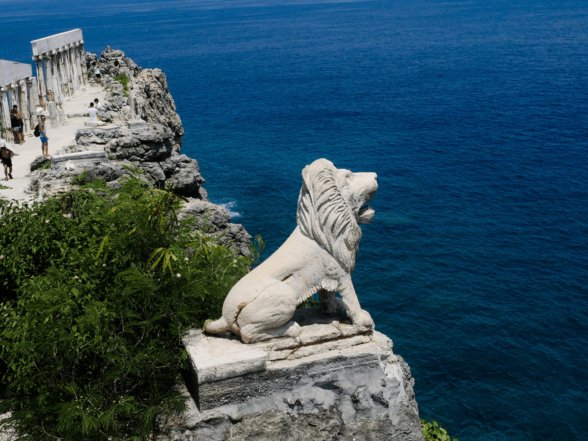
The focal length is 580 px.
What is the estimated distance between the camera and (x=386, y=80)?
3100 inches

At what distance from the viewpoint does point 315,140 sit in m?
53.7

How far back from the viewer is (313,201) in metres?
9.28

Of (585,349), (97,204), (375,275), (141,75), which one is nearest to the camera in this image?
(97,204)

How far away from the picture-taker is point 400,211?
38156 mm

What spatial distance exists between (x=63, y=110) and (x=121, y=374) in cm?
3404

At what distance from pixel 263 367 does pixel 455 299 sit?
21504 mm

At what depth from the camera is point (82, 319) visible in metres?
8.45

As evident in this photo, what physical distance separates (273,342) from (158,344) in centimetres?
183

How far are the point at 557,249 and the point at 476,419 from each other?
1498cm

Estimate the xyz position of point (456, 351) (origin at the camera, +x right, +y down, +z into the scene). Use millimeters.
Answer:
(7063, 5692, 25000)

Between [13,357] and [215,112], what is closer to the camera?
[13,357]

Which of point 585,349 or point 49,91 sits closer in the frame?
point 585,349

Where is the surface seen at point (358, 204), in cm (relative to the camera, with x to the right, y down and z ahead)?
(108, -27, 962)

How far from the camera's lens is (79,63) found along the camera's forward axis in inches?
2179

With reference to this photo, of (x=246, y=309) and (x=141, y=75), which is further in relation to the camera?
(x=141, y=75)

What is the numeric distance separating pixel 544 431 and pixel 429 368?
4843 millimetres

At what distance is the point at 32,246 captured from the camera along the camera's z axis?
9.62 m

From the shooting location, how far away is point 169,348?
933 centimetres

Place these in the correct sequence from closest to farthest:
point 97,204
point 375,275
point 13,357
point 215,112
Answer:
point 13,357, point 97,204, point 375,275, point 215,112

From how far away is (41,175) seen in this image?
20.2 m

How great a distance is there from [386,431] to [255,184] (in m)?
34.6

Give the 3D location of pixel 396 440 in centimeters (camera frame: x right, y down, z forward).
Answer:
(175, 375, 978)
